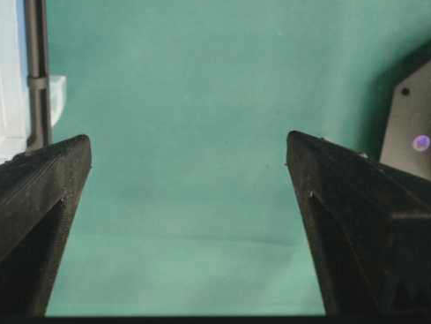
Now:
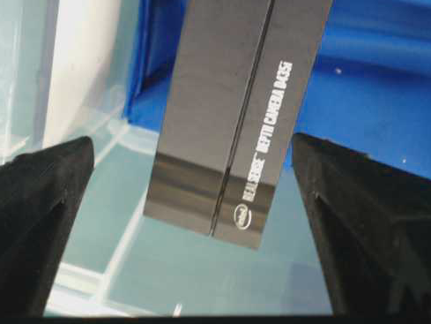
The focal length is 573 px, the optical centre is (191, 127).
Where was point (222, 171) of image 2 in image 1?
out of view
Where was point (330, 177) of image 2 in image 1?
on the gripper
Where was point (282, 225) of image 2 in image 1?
out of view
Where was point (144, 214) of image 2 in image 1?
out of view
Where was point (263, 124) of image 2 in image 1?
out of view
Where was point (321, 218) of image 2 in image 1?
on the gripper
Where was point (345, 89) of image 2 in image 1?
out of view
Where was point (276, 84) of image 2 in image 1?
out of view
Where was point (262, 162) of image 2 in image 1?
out of view
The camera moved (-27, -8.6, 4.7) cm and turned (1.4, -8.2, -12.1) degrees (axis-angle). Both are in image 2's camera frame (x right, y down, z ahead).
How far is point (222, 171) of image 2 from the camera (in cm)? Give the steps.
In image 1: out of view, so can't triangulate
Depth: about 23.7 cm
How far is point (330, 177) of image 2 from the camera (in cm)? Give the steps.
In image 1: it moves with the camera, so can't triangulate
Depth: about 12.7 cm
